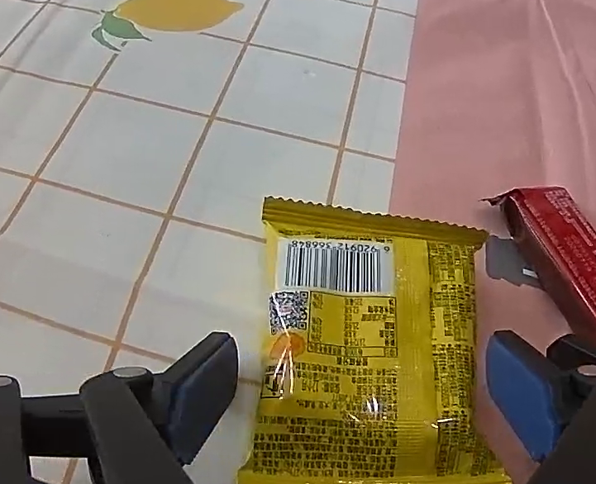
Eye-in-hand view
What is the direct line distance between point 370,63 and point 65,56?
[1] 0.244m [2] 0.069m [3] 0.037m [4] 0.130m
4
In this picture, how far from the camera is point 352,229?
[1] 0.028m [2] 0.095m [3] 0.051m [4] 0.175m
4
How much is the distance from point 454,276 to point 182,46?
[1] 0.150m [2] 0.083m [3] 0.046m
1
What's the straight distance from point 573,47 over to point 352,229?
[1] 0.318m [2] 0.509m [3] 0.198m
3
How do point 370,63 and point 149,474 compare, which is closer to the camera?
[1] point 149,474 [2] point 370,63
1
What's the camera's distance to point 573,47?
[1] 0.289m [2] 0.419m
1
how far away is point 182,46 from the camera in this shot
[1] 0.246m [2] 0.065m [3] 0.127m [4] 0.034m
1
